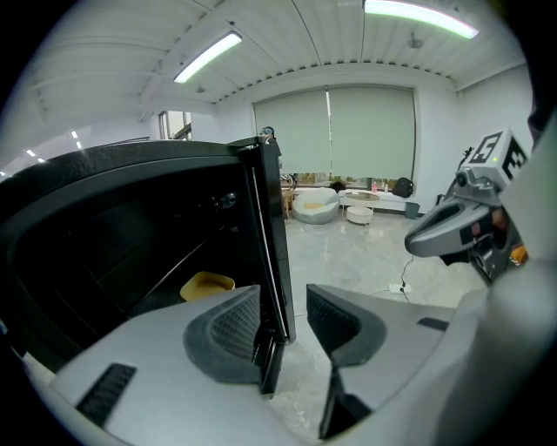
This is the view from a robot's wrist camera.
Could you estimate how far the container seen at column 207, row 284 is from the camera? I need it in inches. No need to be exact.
15 in
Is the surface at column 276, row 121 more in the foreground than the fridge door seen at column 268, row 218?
no
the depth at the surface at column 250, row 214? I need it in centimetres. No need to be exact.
30 cm
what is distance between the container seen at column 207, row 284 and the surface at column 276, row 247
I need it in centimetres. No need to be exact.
28 cm
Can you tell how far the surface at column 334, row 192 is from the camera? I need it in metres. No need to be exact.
2.33 m
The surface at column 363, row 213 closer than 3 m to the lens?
yes
